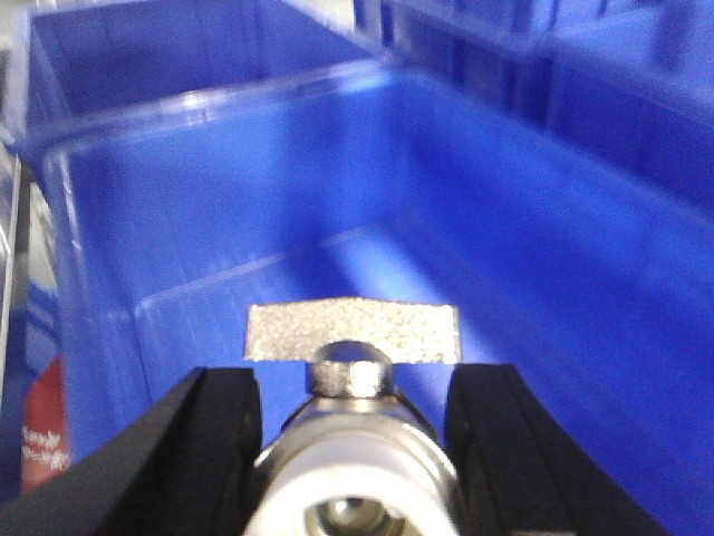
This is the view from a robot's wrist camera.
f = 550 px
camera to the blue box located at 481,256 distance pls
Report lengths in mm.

roughly 481 millimetres

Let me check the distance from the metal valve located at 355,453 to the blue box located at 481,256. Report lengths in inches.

roughly 16 inches

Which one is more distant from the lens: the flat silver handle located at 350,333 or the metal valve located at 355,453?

the flat silver handle

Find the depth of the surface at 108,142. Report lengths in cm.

roughly 42 centimetres

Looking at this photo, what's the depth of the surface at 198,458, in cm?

roughly 9 centimetres

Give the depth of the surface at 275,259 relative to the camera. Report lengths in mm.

roughly 528 millimetres

